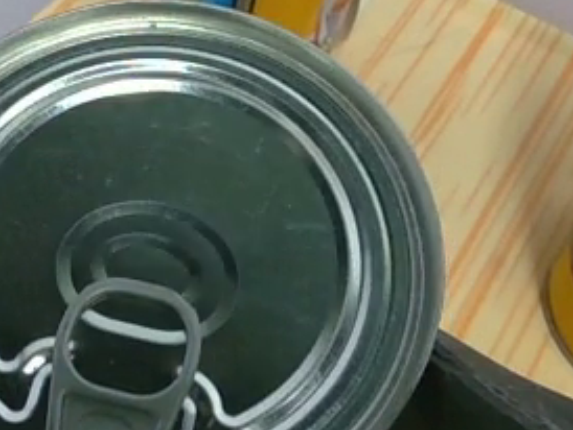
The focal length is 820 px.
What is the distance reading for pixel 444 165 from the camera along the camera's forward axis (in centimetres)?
28.8

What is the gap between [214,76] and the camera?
12.4cm

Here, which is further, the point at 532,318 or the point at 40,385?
the point at 532,318

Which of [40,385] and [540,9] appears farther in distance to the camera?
[540,9]

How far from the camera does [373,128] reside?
0.129 m

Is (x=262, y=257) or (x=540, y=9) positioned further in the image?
(x=540, y=9)

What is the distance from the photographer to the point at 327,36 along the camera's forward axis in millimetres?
252

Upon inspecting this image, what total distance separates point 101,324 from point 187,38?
0.145ft

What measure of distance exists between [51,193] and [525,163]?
20.9cm

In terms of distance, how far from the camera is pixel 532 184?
0.290m

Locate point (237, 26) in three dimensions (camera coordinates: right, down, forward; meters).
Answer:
(-0.008, -0.028, 0.123)

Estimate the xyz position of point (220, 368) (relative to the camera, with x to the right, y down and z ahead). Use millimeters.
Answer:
(-10, 22, 117)

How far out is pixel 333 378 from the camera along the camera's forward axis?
119 mm

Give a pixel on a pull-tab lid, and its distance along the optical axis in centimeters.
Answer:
(153, 276), 12.1 centimeters

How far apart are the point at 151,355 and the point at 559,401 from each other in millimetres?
52

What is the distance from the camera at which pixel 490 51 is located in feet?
1.038

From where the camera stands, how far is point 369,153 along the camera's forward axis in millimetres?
129

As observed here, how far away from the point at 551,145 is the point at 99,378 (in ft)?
0.744
